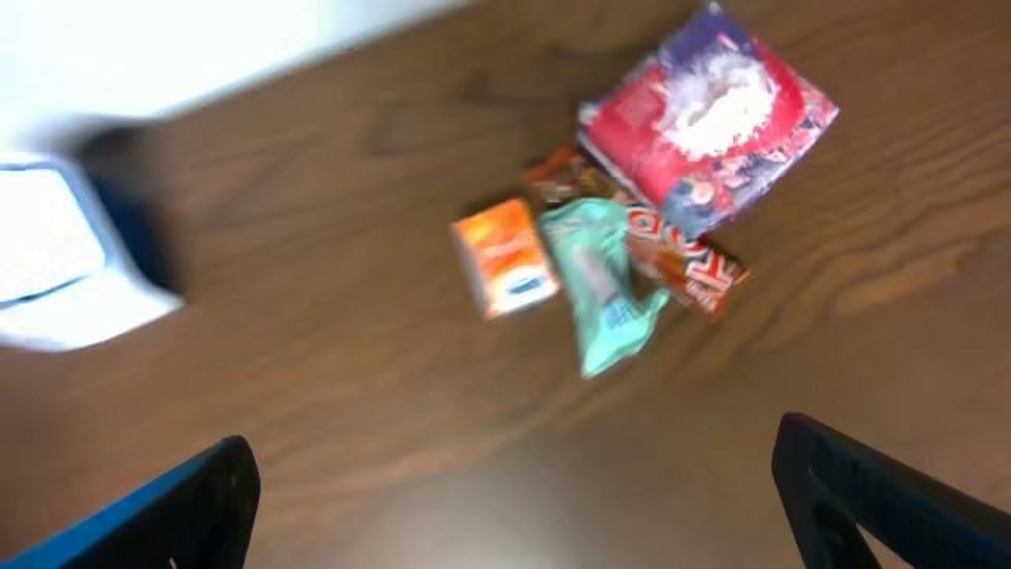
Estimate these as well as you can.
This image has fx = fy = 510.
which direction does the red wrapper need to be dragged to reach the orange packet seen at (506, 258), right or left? Left.
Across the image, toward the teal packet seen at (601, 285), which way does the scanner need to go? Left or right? Right.
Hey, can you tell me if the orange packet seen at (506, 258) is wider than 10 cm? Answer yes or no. No.
